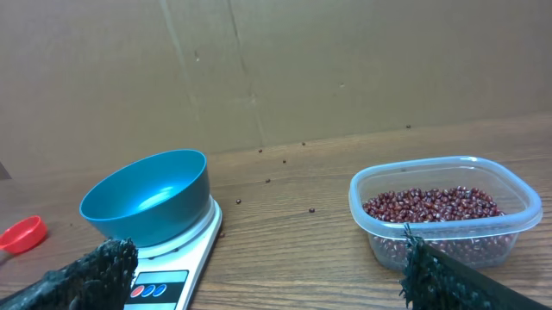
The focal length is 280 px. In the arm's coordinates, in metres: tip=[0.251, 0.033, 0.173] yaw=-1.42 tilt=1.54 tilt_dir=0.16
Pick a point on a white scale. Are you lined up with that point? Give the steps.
White scale: pixel (171, 261)
Spot straight below the gripper: below the picture
Offset right in the picture ≈ -0.164 m
Offset up in the picture ≈ 0.177 m
Picture right, in the arm's axes = (cos(yaw), sin(yaw)) = (cos(-1.42), sin(-1.42)) = (0.150, -0.989)
Picture up, in the arm's axes = (-sin(yaw), cos(yaw)) = (0.989, 0.150)
Move = offset right · picture right + offset up · picture up = -0.164 · (0.150, -0.989) + 0.177 · (0.989, 0.150) = (0.150, 0.189) m
New position = tip + move = (0.251, 0.033) + (0.150, 0.189) = (0.401, 0.222) m
Length of the move = √(0.150² + 0.189²) = 0.241 m
Lined up (within 0.02 m)? 0.241 ≥ 0.02, so no
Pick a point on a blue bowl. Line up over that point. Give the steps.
Blue bowl: pixel (159, 190)
Spot straight below the gripper: below the picture
Offset right in the picture ≈ -0.220 m
Offset up in the picture ≈ 0.309 m
Picture right, in the arm's axes = (cos(yaw), sin(yaw)) = (cos(-1.42), sin(-1.42)) = (0.150, -0.989)
Picture up, in the arm's axes = (-sin(yaw), cos(yaw)) = (0.989, 0.150)
Move = offset right · picture right + offset up · picture up = -0.220 · (0.150, -0.989) + 0.309 · (0.989, 0.150) = (0.273, 0.264) m
New position = tip + move = (0.251, 0.033) + (0.273, 0.264) = (0.524, 0.297) m
Length of the move = √(0.273² + 0.264²) = 0.380 m
Lined up already (within 0.02 m)? 0.380 ≥ 0.02, so no
